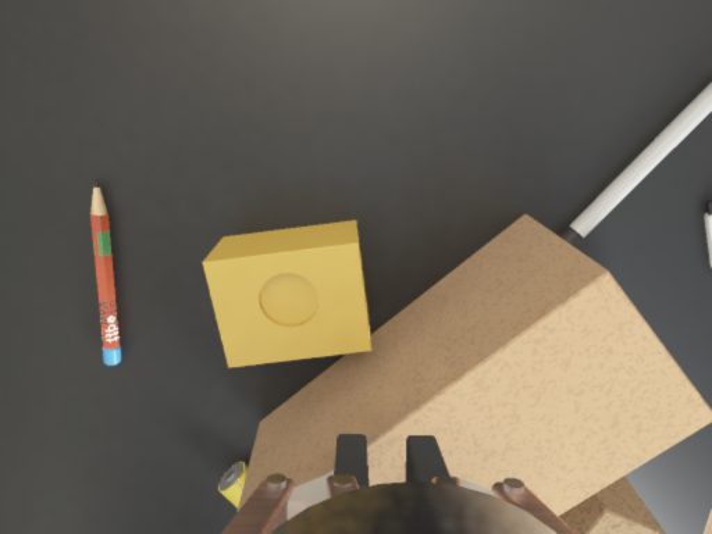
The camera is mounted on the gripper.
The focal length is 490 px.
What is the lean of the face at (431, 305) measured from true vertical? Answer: Approx. 0°
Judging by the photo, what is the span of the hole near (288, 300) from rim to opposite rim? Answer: Approx. 2.8cm
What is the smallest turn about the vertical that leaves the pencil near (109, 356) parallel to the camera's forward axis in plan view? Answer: Approx. 8°
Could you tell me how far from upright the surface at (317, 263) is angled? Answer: Approx. 90°
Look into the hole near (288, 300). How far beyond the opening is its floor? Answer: Approx. 0.4cm
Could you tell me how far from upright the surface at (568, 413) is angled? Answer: Approx. 90°
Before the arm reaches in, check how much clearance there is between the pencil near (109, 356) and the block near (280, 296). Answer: Approx. 5.7cm
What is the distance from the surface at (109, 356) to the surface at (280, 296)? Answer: Approx. 11.5cm
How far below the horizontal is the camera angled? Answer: Approx. 70°
